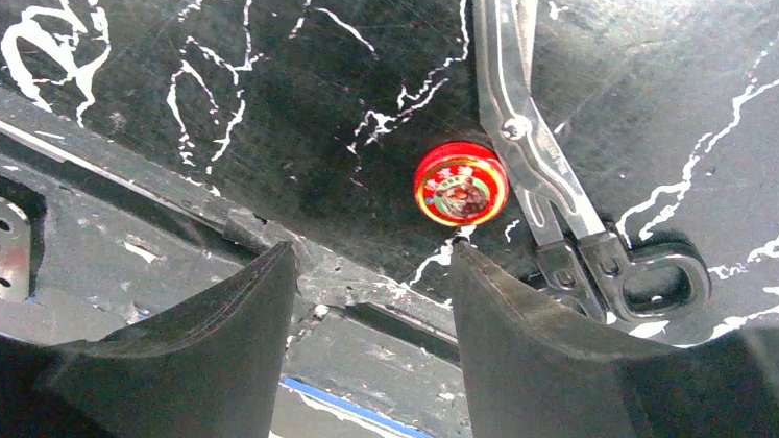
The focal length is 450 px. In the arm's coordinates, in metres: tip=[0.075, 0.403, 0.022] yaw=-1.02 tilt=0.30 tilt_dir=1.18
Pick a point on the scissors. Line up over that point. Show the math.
Scissors: pixel (589, 266)
Spot straight below the gripper: (374, 239)
Gap right in the image ≈ 0.070 m
Gap up in the image ≈ -0.001 m
Image right, in the arm's axes = (cos(yaw), sin(yaw)) = (cos(-1.02), sin(-1.02)) = (0.523, -0.852)
Image up, in the arm's axes = (-sin(yaw), cos(yaw)) = (0.852, 0.523)
Move = gap right · image right + gap up · image up = 0.070 · (0.523, -0.852) + (-0.001) · (0.852, 0.523) = (0.036, -0.060) m
Goal = tip + move = (0.075, 0.403) + (0.036, -0.060) = (0.111, 0.343) m
Length of the move = √(0.036² + (-0.060)²) = 0.070 m
Lined up already (within 0.02 m)? 0.070 ≥ 0.02, so no
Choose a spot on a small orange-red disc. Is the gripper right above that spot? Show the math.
Small orange-red disc: pixel (460, 181)
Spot straight below the gripper: (374, 239)
Gap right in the image ≈ 0.026 m
Gap up in the image ≈ 0.032 m
Image right, in the arm's axes = (cos(yaw), sin(yaw)) = (cos(-1.02), sin(-1.02)) = (0.523, -0.852)
Image up, in the arm's axes = (-sin(yaw), cos(yaw)) = (0.852, 0.523)
Move = gap right · image right + gap up · image up = 0.026 · (0.523, -0.852) + 0.032 · (0.852, 0.523) = (0.041, -0.005) m
Goal = tip + move = (0.075, 0.403) + (0.041, -0.005) = (0.116, 0.398) m
Length of the move = √(0.041² + (-0.005)²) = 0.041 m
Lined up (within 0.02 m)? 0.041 ≥ 0.02, so no
